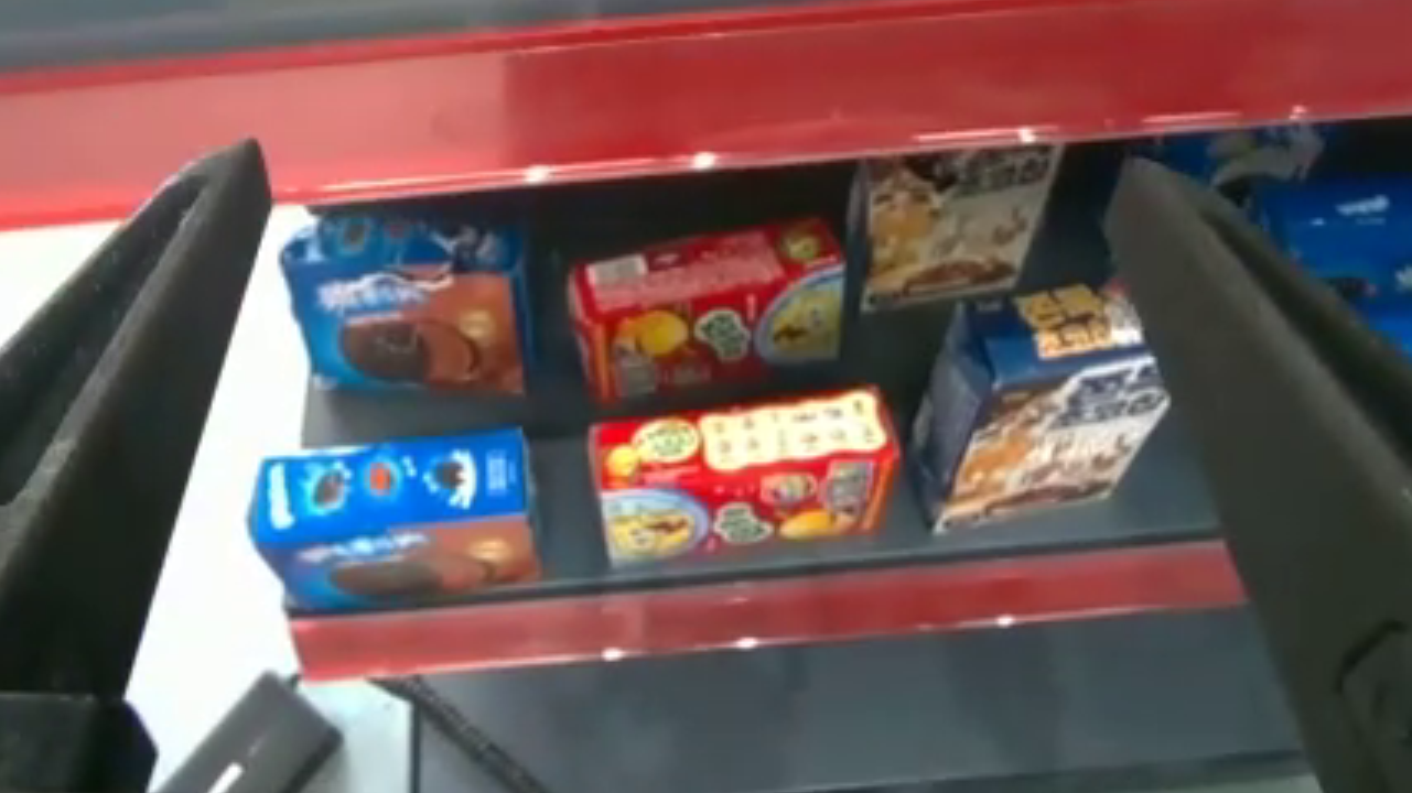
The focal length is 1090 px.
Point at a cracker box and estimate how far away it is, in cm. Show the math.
Pixel: (775, 470)
Opposite edges: (600, 496), (895, 457)
Span in the image = sqrt((895 - 600)**2 + (496 - 457)**2) = 298 px
Physical span ~ 15.2 cm
Depth = focal length * physical span / span in the image = 1090 * 15.2 / 298 = 55.6 cm
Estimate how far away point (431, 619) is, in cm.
59.2
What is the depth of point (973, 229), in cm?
65.0
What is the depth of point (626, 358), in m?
0.646
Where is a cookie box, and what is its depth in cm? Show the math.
Pixel: (385, 520)
Opposite edges: (254, 538), (527, 509)
Span in the image = sqrt((527 - 254)**2 + (538 - 509)**2) = 275 px
Physical span ~ 13.5 cm
Depth = focal length * physical span / span in the image = 1090 * 13.5 / 275 = 53.5 cm
